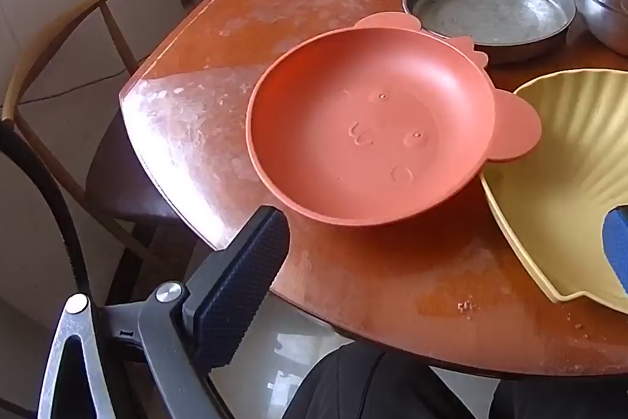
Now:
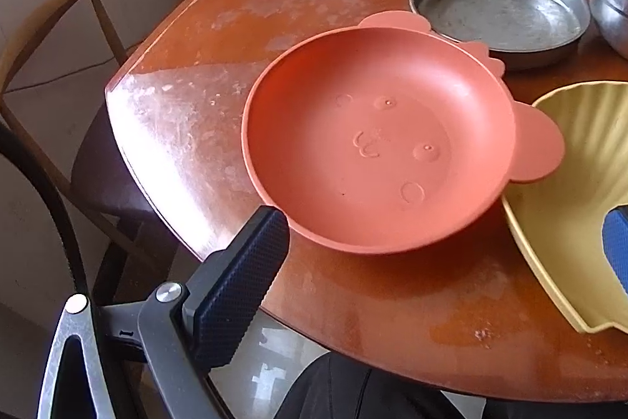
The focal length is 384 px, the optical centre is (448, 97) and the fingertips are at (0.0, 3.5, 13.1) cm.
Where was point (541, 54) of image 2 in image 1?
[527, 47]
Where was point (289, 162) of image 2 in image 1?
[290, 151]
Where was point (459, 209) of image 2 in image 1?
[442, 186]
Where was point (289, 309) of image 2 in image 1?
[286, 285]
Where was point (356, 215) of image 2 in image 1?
[350, 195]
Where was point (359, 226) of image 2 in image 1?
[352, 204]
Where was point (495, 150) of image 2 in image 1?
[476, 133]
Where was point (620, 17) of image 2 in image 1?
[602, 9]
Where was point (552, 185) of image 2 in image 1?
[533, 167]
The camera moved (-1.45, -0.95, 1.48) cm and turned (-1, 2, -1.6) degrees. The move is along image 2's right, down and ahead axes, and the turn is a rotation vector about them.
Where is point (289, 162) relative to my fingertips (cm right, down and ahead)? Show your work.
Match in image 1: (290, 151)
Lens distortion: small
Without the rotation = (290, 151) rotated by (1, -2, 1.6) degrees = (273, 140)
Parallax in y = 140 - 162 = -22 px
Pixels from centre = 140 - 97 = 43 px
Depth = (focal length * move down - pixels from centre * move ahead) / parallax = (384 * (-0.95) - 43 * 1.48) / (-22) = (-364.8 - 63.64) / (-22) = -428.44 / (-22) = 19.5 cm
Right of the camera ≈ -8.7 cm
Down from the camera ≈ 3.5 cm
From the fingertips = (right, down, depth) - fingertips = (-8.7, 3.5, 19.5) - (0.0, 3.5, 13.1) = (-8.7, 0.0, 6.4) cm
Would the fingertips close on that exact spot? no
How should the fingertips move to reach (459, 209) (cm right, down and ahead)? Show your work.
Match in image 1: (442, 186)
Lens distortion: small
Without the rotation = (442, 186) rotated by (1, -2, 1.6) degrees = (426, 179)
Parallax in x = 426 - 459 = -33 px
Pixels from centre = 426 - 448 = -22 px
Depth = (focal length * move right - pixels from centre * move ahead) / parallax = (384 * (-1.45) - (-22) * 1.48) / (-33) = (-556.8 - (-32.56)) / (-33) = -524.24 / (-33) = 15.9 cm
Right of the camera = (x - centre x) * depth / focal length = (459 - 448) * 15.9 / 384 = 0.5 cm
Down from the camera = (y - centre y) * depth / focal length = (209 - 97) * 15.9 / 384 = 4.6 cm
From the fingertips = (right, down, depth) - fingertips = (0.5, 4.6, 15.9) - (0.0, 3.5, 13.1) = (0.5, 1.1, 2.8) cm
Would the fingertips close on that exact spot? no
